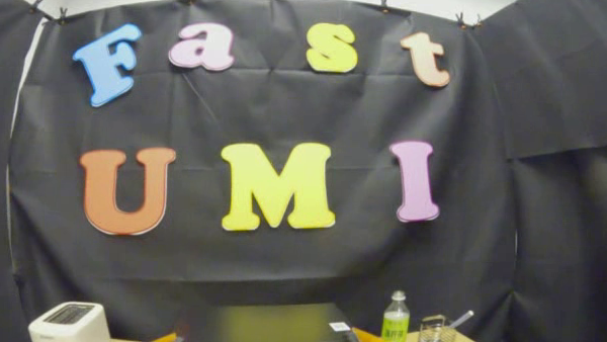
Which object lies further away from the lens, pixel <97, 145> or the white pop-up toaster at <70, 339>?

Pixel <97, 145>.

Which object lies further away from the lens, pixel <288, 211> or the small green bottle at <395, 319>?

Pixel <288, 211>.

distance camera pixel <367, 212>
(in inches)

40.8 in.

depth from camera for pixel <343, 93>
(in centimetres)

109.9 cm.

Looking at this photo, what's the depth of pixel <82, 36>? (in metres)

0.971 m.

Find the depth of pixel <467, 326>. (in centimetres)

101.4 cm.

